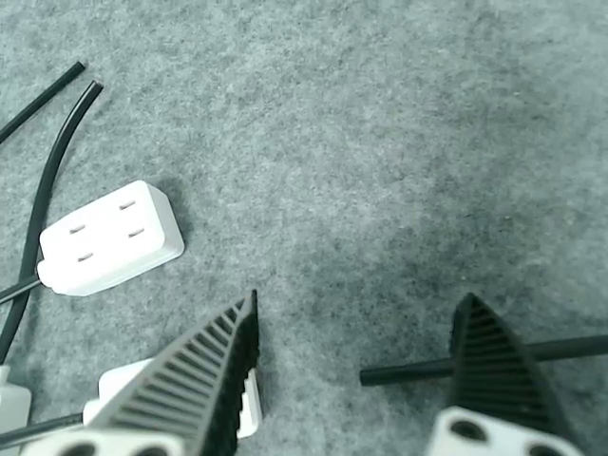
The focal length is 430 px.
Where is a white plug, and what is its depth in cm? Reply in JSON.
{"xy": [123, 235], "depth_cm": 16.0}
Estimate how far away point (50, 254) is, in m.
0.17
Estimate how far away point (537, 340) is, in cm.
14.0
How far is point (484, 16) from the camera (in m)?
0.17
